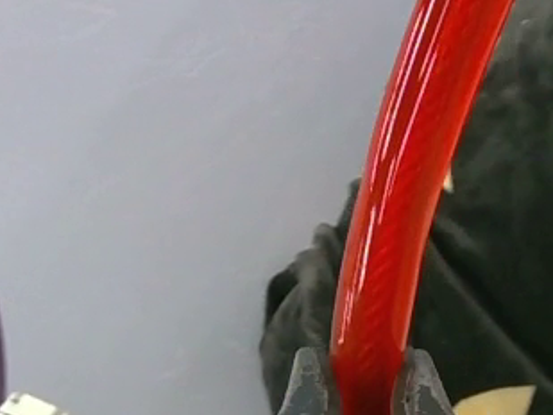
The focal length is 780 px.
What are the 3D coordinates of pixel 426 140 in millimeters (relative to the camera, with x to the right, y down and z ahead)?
(22, -10, 110)

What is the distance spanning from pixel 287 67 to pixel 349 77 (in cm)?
6.9

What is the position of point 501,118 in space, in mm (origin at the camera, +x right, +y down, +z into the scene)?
(151, -59, 506)

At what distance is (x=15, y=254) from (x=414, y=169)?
2.183 feet

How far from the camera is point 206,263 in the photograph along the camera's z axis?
0.777m

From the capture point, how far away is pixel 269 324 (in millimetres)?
768

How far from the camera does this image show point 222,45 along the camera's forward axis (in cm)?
78.9

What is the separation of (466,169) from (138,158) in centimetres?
35.6

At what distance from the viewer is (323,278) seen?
0.539 meters

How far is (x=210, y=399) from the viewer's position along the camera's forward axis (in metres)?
0.774

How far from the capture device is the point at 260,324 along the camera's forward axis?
2.597 feet

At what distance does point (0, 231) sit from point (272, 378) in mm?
274

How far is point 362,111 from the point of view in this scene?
0.832m

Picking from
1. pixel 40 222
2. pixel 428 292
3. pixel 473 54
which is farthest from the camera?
pixel 40 222

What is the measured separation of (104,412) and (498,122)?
1.518 ft

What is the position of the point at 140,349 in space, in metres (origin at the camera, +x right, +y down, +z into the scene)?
(-0.127, 0.137, 0.755)

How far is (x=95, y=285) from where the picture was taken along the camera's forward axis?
74.6cm

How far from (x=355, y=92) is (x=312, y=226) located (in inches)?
5.90

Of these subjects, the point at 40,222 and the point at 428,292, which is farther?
the point at 40,222

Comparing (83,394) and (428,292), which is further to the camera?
(83,394)

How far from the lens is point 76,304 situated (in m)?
0.739

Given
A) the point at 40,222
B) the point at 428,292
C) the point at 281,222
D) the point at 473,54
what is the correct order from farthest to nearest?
the point at 281,222, the point at 40,222, the point at 428,292, the point at 473,54
